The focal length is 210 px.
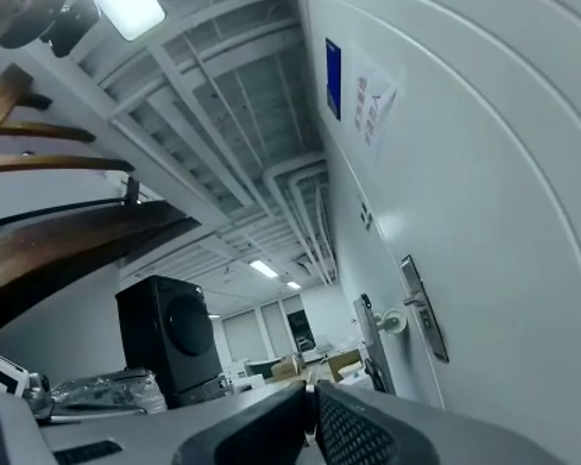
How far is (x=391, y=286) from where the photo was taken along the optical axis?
931 mm

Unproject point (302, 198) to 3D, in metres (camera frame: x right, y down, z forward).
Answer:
(0.115, -0.335, 2.133)

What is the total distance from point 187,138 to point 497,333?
1.639m

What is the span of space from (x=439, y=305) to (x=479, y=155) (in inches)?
15.07

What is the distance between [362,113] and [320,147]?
114.7 cm

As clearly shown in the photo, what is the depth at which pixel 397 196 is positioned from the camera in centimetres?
54.2

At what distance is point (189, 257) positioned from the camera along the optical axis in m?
2.919

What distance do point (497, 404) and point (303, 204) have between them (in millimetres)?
2096

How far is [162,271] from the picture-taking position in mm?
3010

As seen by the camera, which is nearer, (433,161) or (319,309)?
(433,161)

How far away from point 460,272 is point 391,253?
438 mm

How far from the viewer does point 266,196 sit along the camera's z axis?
6.923ft

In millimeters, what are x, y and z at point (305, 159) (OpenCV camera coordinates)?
(106, -567, 1654)

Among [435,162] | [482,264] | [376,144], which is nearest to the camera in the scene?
[482,264]

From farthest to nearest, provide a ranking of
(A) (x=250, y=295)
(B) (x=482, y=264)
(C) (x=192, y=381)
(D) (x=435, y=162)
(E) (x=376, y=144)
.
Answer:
(A) (x=250, y=295), (C) (x=192, y=381), (E) (x=376, y=144), (D) (x=435, y=162), (B) (x=482, y=264)

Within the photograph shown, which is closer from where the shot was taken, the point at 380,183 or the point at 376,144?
the point at 376,144

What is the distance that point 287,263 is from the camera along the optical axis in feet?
12.778

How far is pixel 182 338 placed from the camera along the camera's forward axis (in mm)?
1296

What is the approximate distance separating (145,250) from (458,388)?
2893 millimetres

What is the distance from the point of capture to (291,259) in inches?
151.91

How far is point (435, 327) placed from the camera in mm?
463

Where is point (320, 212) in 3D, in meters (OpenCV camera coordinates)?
(0.329, -0.221, 2.356)

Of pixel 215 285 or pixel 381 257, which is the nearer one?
pixel 381 257
